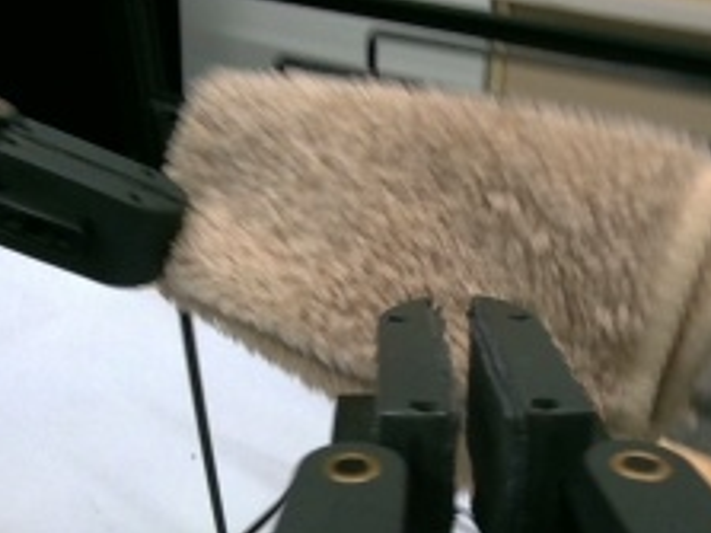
1. What distance separates the towel @ x=451, y=247 from point x=74, y=528?
About 325mm.
2. From this vantage point, how far off is point x=645, y=515?
I'd estimate 60mm.
3. How far is the towel @ x=451, y=247 from me, looking through this camera?
158mm or so.
4. distance from point x=119, y=180 to point x=645, y=515?
Just about 136mm.
5. Compare the depth of point x=17, y=400 and point x=119, y=180; which is closer to the camera?
Point x=119, y=180, it seems.
6. need distance point x=17, y=400 to point x=428, y=496
~468mm
7. What's the depth of point x=125, y=387 in this frame?
Maybe 486mm.
